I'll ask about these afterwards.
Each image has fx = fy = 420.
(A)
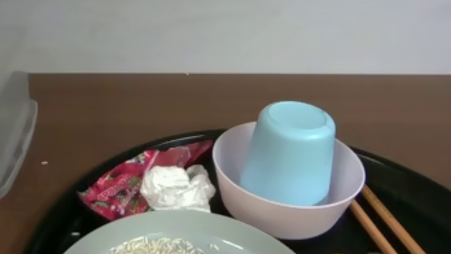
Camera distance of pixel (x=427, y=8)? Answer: 0.630 meters
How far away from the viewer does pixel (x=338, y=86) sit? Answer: 0.622 meters
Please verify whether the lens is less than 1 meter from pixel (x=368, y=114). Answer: yes
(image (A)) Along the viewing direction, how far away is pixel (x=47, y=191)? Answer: 0.364 meters
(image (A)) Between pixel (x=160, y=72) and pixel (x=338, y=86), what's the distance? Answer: 0.254 meters
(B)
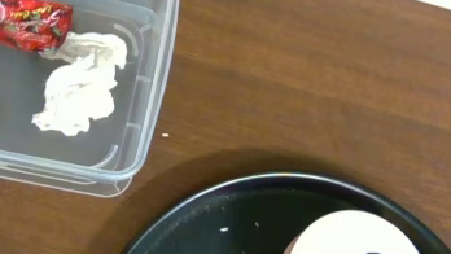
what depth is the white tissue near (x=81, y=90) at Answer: 0.347 meters
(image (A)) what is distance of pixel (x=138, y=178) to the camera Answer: 0.367 meters
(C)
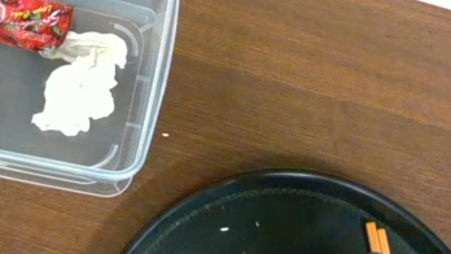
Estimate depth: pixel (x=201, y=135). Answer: 0.400 meters
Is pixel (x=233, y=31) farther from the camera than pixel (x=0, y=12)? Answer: yes
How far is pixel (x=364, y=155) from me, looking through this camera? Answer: 0.442 meters
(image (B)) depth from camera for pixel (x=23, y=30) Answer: 0.354 meters
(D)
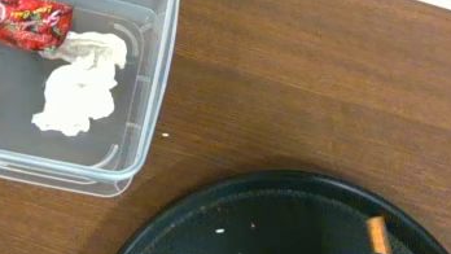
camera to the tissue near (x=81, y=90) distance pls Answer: 0.347 meters
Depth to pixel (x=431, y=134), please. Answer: 0.471 meters
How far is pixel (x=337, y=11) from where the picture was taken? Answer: 0.488 meters
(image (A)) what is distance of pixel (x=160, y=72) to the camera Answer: 0.616 meters
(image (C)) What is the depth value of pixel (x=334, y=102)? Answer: 0.452 meters
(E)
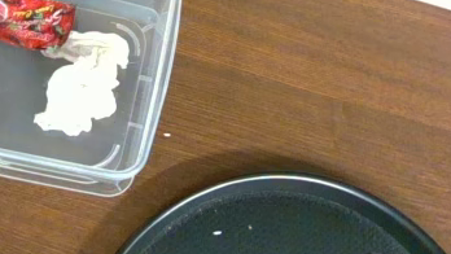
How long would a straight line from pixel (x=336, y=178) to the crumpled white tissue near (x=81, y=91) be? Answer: 0.254 meters
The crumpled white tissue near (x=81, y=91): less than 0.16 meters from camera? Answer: no
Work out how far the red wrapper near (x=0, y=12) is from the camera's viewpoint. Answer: 0.354 meters
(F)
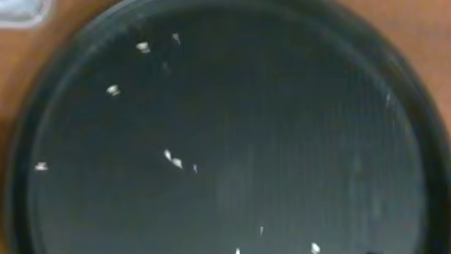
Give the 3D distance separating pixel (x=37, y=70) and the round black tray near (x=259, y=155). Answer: 0.201 meters
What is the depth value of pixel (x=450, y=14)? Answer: 0.438 meters
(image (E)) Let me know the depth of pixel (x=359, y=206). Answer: 0.410 meters
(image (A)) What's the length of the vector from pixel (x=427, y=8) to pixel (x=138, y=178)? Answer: 0.486 meters
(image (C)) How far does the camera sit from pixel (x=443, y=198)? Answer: 0.451 meters
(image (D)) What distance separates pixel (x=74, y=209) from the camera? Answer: 0.347 meters
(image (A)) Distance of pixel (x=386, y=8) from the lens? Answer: 0.621 meters
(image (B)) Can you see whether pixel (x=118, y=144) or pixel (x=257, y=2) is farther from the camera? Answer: pixel (x=257, y=2)
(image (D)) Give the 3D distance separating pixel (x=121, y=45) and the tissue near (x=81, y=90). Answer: 0.055 meters
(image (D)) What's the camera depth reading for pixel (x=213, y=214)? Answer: 0.375 meters
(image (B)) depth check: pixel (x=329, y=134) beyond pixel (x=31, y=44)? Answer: yes
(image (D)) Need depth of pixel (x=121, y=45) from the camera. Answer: 0.369 meters
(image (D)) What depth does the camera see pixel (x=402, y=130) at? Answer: 0.463 meters
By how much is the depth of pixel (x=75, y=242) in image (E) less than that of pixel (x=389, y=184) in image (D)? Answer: 0.099 meters
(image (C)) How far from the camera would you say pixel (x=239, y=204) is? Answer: 0.385 meters
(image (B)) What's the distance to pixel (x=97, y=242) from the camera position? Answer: 0.345 meters
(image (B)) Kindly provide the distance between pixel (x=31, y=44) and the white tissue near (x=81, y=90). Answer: 0.065 meters
